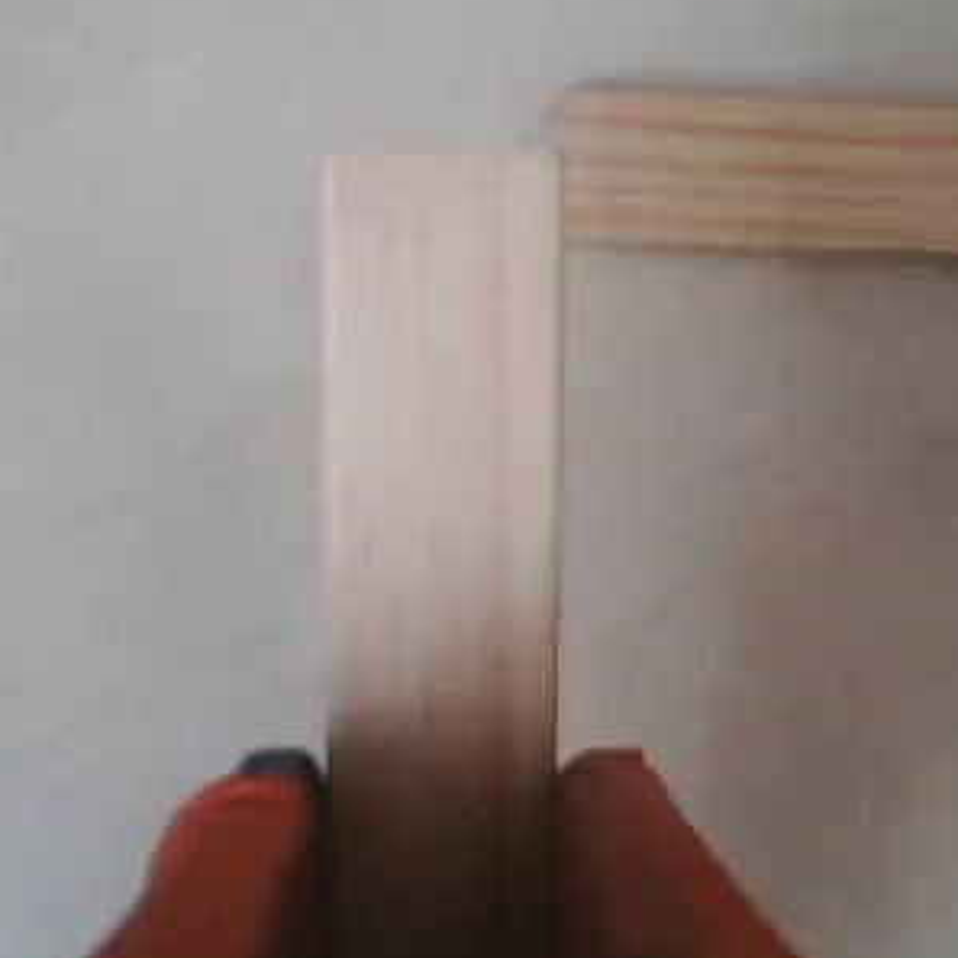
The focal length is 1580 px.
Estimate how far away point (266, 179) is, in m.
0.19
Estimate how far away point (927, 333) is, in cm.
18.9
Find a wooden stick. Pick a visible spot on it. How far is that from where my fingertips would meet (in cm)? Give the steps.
Where the fingertips would meet: at (452, 867), depth ≈ 12.0 cm
Wooden stick: at (440, 272), depth ≈ 11.0 cm
Ahead = object depth − fingertip depth = 11.0 − 12.0 = -1.0 cm
Right of the fingertips ≈ -0.1 cm
Down from the fingertips ≈ -4.4 cm
Straight-line distance = √(ahead² + right² + down²) = √((-1.0)² + (-0.1)² + (-4.4)²) = 4.5 cm
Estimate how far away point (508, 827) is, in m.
0.11
